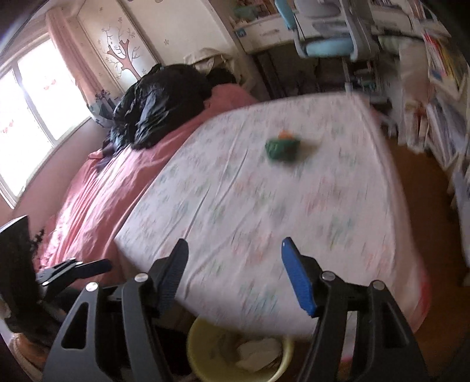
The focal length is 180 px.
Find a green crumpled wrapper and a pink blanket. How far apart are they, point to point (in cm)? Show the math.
Green crumpled wrapper: at (281, 148), depth ≈ 26.4 cm
Pink blanket: at (97, 205), depth ≈ 42.8 cm
Difference in the image plane ≈ 49.4 cm
Depth difference = 42.8 - 26.4 = 16.4 cm
Distance = √(difference in the image plane² + depth difference²) = √(49.4² + 16.4²) = 52.1 cm
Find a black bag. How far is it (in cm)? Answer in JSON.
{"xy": [158, 111], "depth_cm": 61.0}
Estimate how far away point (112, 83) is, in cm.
125.5
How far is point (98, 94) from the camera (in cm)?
101.8
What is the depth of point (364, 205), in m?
0.163
